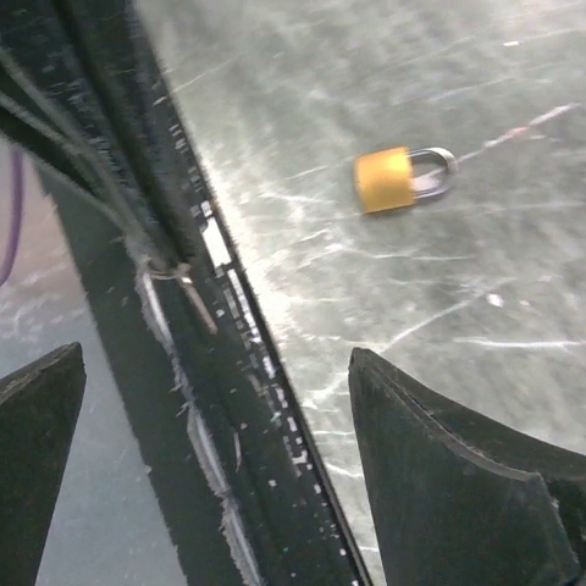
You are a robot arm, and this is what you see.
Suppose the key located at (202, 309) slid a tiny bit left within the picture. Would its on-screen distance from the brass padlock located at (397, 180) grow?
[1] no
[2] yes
[2]
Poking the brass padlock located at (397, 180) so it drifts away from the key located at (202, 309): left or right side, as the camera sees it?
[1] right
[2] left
[2]
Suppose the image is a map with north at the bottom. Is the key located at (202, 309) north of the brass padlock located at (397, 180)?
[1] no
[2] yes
[2]
